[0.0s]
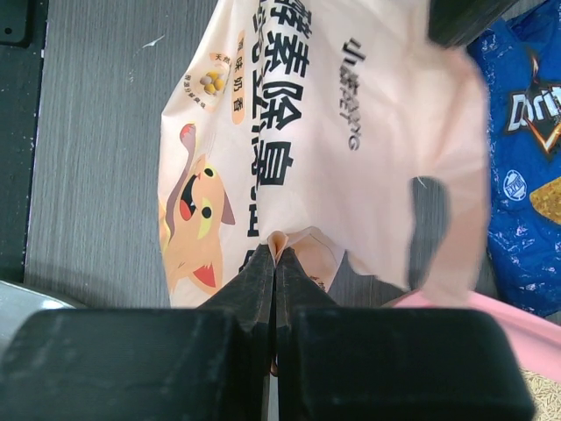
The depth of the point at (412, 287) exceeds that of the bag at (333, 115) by 18.9 centimetres.
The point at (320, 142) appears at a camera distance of 14.4 centimetres.
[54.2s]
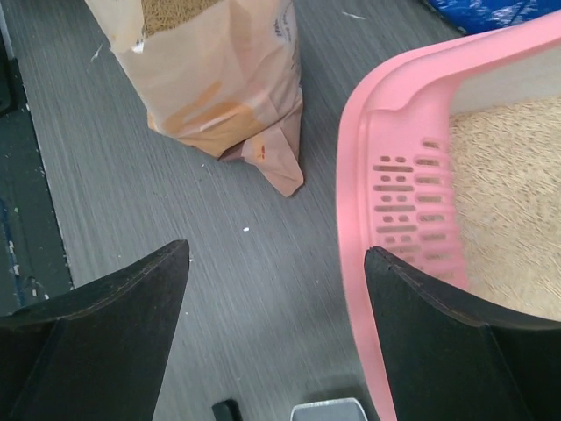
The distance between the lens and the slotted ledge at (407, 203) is 21.4 centimetres.
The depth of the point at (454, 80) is 21.5 centimetres.
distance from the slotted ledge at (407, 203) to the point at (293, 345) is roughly 16.5 centimetres
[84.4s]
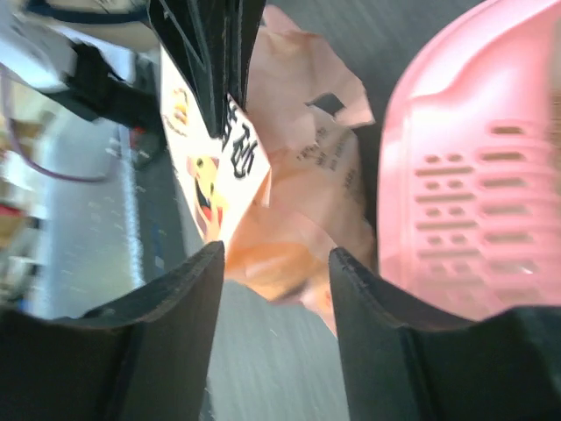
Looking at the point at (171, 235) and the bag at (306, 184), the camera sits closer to the bag at (306, 184).
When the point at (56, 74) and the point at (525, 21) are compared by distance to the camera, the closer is the point at (525, 21).
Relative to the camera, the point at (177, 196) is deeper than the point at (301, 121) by 26.6 centimetres.
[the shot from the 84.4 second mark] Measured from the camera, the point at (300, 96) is 21.4 centimetres away.
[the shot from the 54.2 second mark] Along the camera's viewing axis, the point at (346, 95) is 33.2 centimetres out.
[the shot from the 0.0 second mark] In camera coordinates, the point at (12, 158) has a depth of 31.9 centimetres.
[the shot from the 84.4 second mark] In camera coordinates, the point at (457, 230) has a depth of 15.4 centimetres.
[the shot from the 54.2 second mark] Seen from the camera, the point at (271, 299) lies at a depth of 31.1 centimetres.
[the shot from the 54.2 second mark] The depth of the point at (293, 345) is 30.1 centimetres.
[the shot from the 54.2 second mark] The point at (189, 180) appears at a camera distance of 34.7 centimetres.
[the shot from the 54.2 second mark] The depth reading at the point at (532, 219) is 27.7 centimetres.
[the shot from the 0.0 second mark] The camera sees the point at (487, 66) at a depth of 29.6 centimetres.
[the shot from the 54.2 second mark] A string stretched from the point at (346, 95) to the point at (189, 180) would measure 17.6 centimetres.
